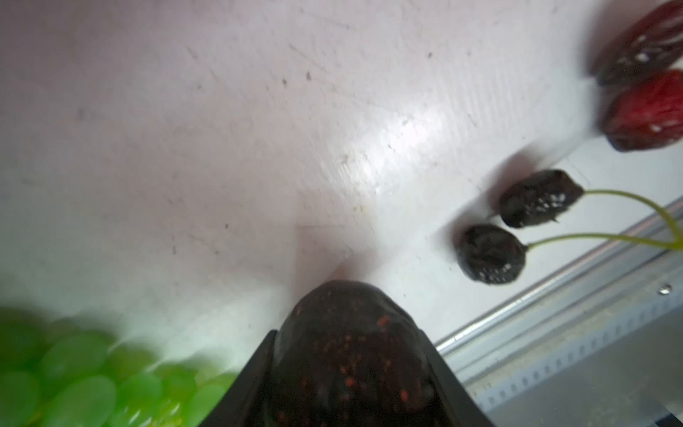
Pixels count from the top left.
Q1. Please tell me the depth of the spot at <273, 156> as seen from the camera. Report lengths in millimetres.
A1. 85 millimetres

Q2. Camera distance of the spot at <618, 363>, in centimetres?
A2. 24.1 centimetres

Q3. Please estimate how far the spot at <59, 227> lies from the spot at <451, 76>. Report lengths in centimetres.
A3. 14.4 centimetres

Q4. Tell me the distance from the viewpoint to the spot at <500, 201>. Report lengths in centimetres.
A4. 11.1 centimetres

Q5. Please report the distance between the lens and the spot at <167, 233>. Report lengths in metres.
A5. 0.090 metres

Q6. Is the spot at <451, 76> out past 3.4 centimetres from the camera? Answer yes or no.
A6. Yes

